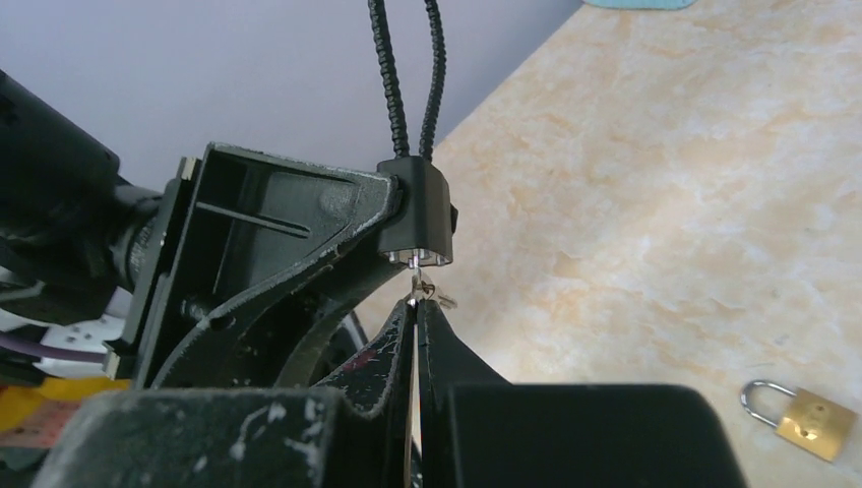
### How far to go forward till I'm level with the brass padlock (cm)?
1.5 cm

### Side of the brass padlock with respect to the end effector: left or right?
Right

